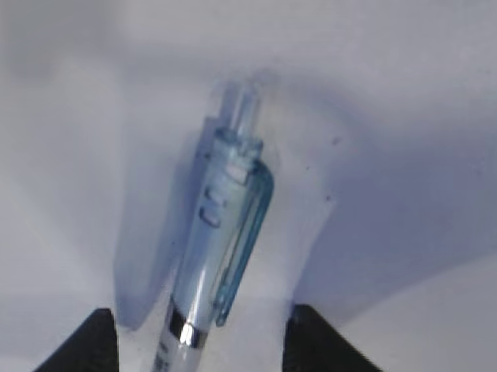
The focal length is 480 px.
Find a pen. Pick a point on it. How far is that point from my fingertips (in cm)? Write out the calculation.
Where the fingertips would meet: pixel (197, 320), depth ≈ 12.1 cm
Pen: pixel (236, 192), depth ≈ 10.2 cm
Ahead = object depth − fingertip depth = 10.2 − 12.1 = -1.9 cm
Right of the fingertips ≈ 0.8 cm
Down from the fingertips ≈ -3.1 cm
Straight-line distance = √(ahead² + right² + down²) = √((-1.9)² + 0.8² + (-3.1)²) = 3.7 cm
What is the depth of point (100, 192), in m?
0.115
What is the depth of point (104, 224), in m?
0.118
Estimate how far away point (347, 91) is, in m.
0.098
